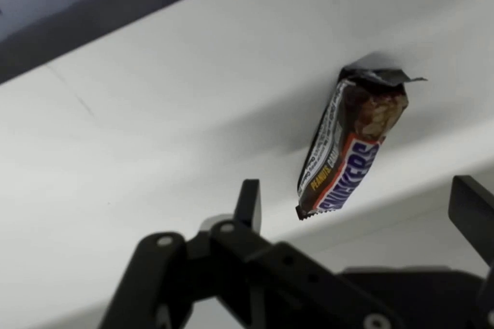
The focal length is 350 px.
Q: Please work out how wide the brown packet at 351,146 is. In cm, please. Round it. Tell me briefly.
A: About 4cm, judging by the image.
